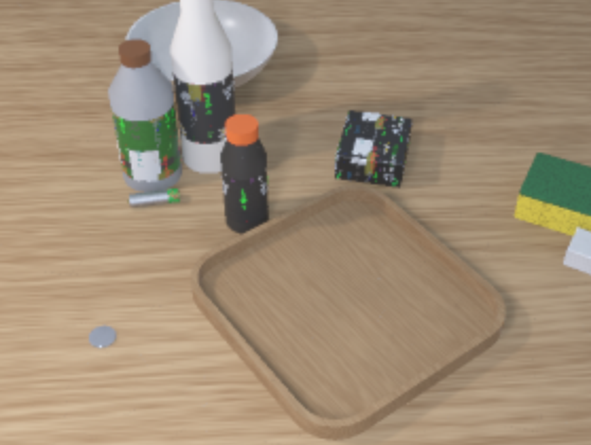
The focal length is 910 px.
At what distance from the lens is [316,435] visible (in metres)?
0.732

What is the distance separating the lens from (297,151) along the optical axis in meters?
0.989

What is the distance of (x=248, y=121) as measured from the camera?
832mm

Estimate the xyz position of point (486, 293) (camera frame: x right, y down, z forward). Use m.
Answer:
(0.175, 0.064, 0.824)

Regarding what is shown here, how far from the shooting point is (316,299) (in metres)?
0.833

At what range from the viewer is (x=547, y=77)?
108.8cm

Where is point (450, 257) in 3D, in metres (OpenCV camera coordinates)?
(0.146, 0.032, 0.849)

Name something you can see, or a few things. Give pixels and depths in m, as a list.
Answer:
- tray (346, 308): 0.826 m
- bottle (145, 119): 0.877 m
- box (373, 149): 0.941 m

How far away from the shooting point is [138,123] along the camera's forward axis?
0.880 metres

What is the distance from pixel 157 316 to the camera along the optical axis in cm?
82.4

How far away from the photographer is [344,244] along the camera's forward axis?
88.3cm
